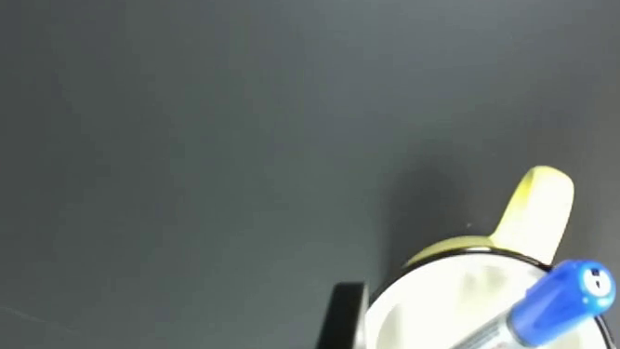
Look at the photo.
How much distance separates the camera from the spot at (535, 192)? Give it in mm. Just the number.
238

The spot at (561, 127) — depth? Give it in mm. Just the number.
298

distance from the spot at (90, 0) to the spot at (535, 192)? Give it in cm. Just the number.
22.5

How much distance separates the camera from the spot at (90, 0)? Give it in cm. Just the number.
34.3

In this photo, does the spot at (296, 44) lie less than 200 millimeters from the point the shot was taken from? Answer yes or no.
No

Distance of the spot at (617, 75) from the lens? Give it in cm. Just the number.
29.2

